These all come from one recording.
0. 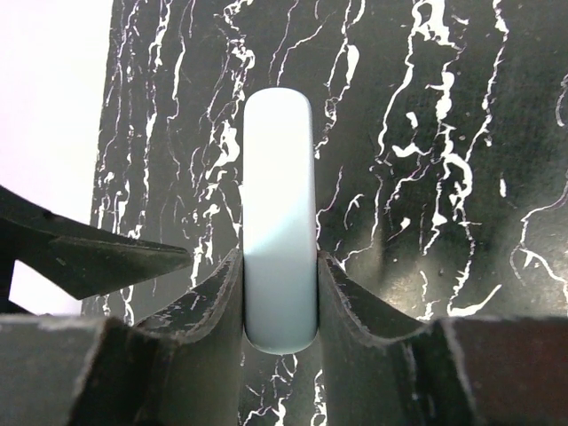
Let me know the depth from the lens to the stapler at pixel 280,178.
Roughly 13.2 centimetres.
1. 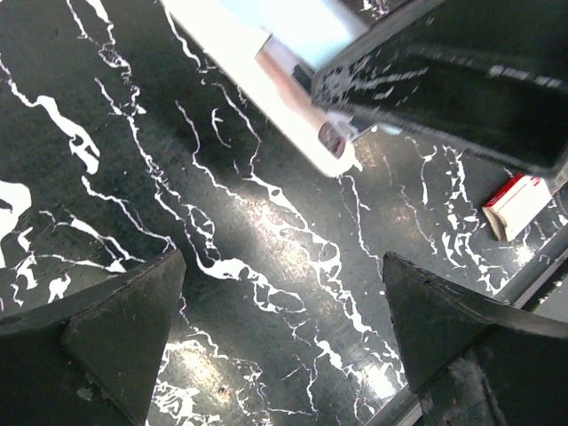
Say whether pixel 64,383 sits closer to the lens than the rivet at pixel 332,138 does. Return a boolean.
true
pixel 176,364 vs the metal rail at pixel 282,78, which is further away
Pixel 176,364 is more distant.
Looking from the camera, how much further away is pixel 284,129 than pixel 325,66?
Just about 2.1 centimetres.
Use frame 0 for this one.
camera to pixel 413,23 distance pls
Estimated at 22.6 centimetres.
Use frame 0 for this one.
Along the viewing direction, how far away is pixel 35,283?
I'd say 47.5 centimetres.
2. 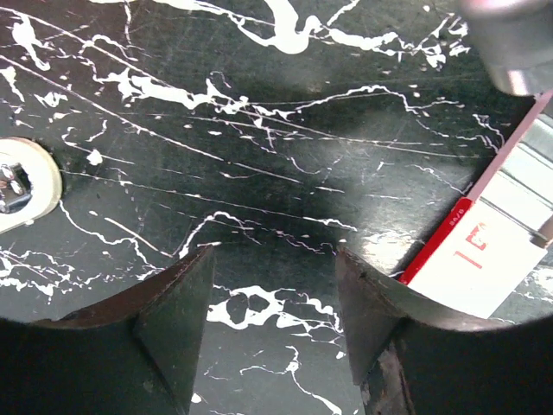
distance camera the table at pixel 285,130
It's 14.4 centimetres away.
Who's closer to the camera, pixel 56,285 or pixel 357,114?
Pixel 357,114 is closer.
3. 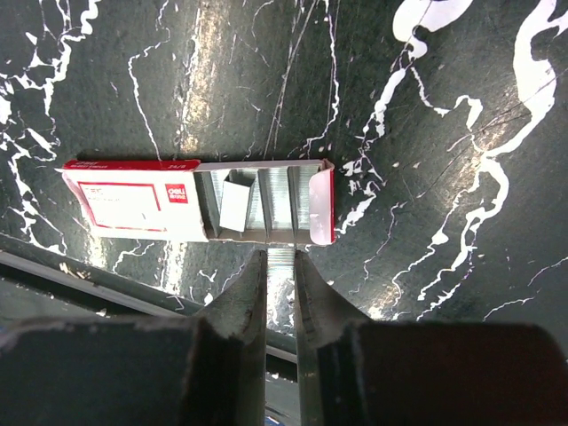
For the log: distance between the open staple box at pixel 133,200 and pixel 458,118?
I'd say 14.5 centimetres.
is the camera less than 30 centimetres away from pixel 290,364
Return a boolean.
true
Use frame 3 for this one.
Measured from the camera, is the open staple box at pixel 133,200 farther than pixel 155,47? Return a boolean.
true
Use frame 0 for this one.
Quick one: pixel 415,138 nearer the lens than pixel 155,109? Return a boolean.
true
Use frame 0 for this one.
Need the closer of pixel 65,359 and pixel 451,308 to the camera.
Pixel 65,359 is in front.
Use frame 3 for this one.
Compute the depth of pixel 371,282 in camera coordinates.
Maybe 18.2 centimetres.
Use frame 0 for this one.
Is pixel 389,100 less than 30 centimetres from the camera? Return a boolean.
true
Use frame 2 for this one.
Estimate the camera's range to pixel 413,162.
Estimated at 14.5 centimetres.
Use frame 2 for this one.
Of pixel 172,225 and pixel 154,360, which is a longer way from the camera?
Pixel 172,225, it's more distant.
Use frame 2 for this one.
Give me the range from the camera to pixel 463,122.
Pixel 463,122 sits about 13.9 centimetres away.
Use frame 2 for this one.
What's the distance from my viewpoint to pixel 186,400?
Looks like 10.8 centimetres.
